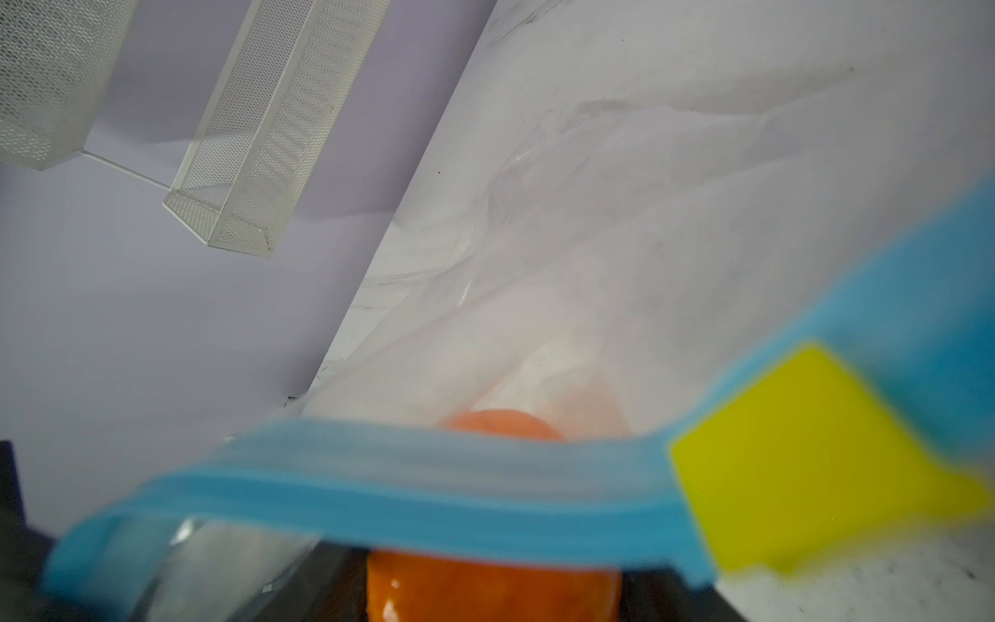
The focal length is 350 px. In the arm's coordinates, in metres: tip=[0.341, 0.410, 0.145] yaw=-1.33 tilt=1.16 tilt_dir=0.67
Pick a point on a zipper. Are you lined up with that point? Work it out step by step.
Zipper: at (377, 500)
Going straight down, the gripper lands at: (660, 504)
Offset right in the image: about 0.001 m
Offset up in the image: about -0.001 m
Image right, in the arm's axes = (cos(yaw), sin(yaw)) = (cos(-1.33), sin(-1.33)) = (0.238, -0.971)
Image up, in the arm's axes = (-sin(yaw), cos(yaw)) = (0.971, 0.238)
Move = offset right * image right + offset up * image up = 0.001 * (0.238, -0.971) + (-0.001) * (0.971, 0.238) = (-0.001, -0.001) m
Goal = tip + move = (0.341, 0.410) + (-0.001, -0.001) = (0.340, 0.409) m
Distance to move = sqrt((-0.001)^2 + (-0.001)^2) = 0.001 m
Lined up (within 0.02 m)? 0.001 < 0.02, so yes
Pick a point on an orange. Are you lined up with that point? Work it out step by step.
Orange: at (485, 587)
Going straight down, the gripper lands at: (660, 504)
Offset right in the image: about 0.018 m (as if seen from straight overhead; perspective puts the point's pixel left of the landing spot)
Offset up in the image: about -0.015 m
Image right, in the arm's axes = (cos(yaw), sin(yaw)) = (cos(-1.33), sin(-1.33)) = (0.238, -0.971)
Image up, in the arm's axes = (-sin(yaw), cos(yaw)) = (0.971, 0.238)
Move = offset right * image right + offset up * image up = 0.018 * (0.238, -0.971) + (-0.015) * (0.971, 0.238) = (-0.010, -0.021) m
Goal = tip + move = (0.341, 0.410) + (-0.010, -0.021) = (0.331, 0.389) m
Distance to move = sqrt((-0.010)^2 + (-0.021)^2) = 0.023 m
Lined up (within 0.02 m)? 0.023 >= 0.02, so no
